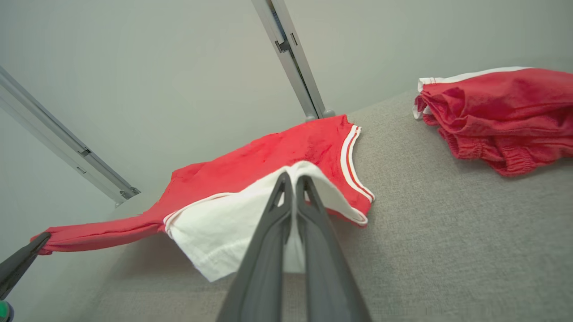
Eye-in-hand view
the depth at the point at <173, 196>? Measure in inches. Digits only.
16.4
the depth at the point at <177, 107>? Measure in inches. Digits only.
32.2
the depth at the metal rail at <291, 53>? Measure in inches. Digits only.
26.7
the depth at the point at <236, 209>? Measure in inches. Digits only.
5.1
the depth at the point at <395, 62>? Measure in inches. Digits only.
25.6
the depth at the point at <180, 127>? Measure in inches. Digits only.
34.2
